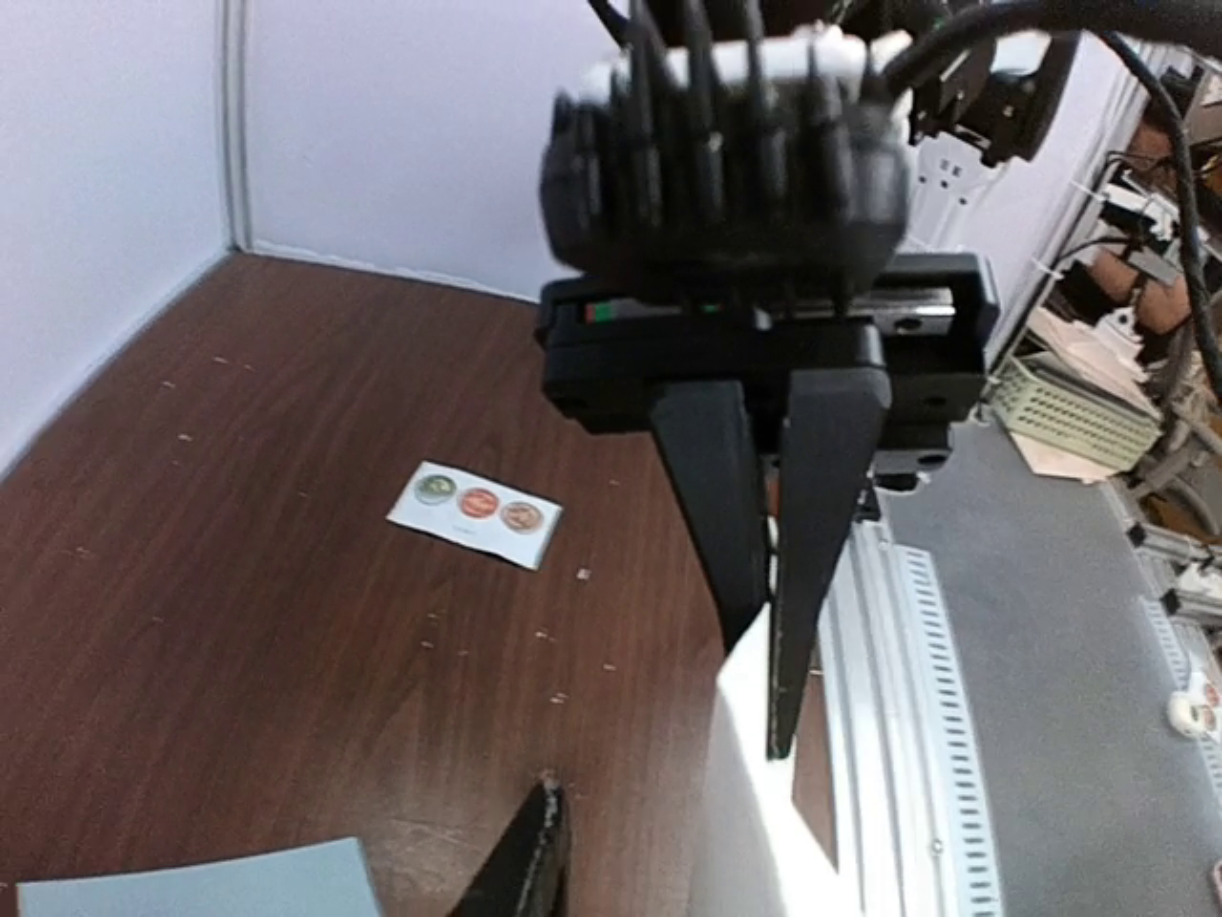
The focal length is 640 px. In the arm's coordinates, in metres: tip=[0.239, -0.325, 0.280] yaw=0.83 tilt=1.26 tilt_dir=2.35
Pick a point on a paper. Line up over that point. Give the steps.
Paper: at (451, 505)
Where the gripper would land: below the picture
Offset right in the picture ≈ -0.102 m
Offset up in the picture ≈ 0.303 m
Picture right, in the arm's axes = (cos(yaw), sin(yaw)) = (cos(0.83), sin(0.83)) = (0.675, 0.738)
Picture up, in the arm's axes = (-sin(yaw), cos(yaw)) = (-0.738, 0.675)
Move = offset right * picture right + offset up * picture up = -0.102 * (0.675, 0.738) + 0.303 * (-0.738, 0.675) = (-0.292, 0.129) m
Target = tip + move = (0.239, -0.325) + (-0.292, 0.129) = (-0.053, -0.196) m
Distance to move = sqrt((-0.292)^2 + 0.129^2) = 0.319 m
Lined up before moving (within 0.02 m)? 0.319 >= 0.02, so no
